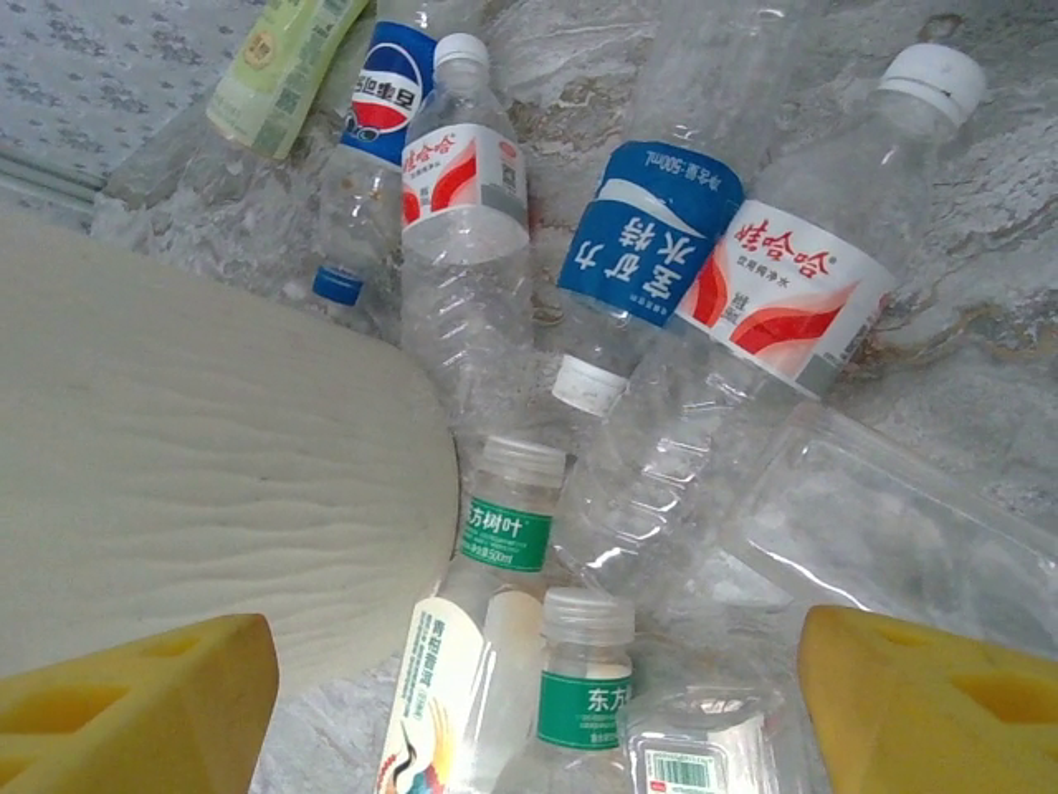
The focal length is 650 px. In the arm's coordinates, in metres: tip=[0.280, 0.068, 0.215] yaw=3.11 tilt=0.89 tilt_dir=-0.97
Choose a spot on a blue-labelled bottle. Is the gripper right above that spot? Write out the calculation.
Blue-labelled bottle: at (714, 78)
Going straight down, the gripper lands at: (843, 579)
Gap right in the image ≈ -0.025 m
Gap up in the image ≈ 0.235 m
Image right, in the arm's axes = (cos(yaw), sin(yaw)) = (cos(3.11), sin(3.11)) = (-1.000, 0.032)
Image up, in the arm's axes = (-sin(yaw), cos(yaw)) = (-0.032, -1.000)
Move = gap right × image right + gap up × image up = -0.025 × (-1.000, 0.032) + 0.235 × (-0.032, -1.000) = (0.017, -0.236) m
Goal = tip + move = (0.280, 0.068) + (0.017, -0.236) = (0.297, -0.168) m
Distance to move = √(0.017² + (-0.236)²) = 0.237 m
Lined up (within 0.02 m)? 0.237 ≥ 0.02, so no
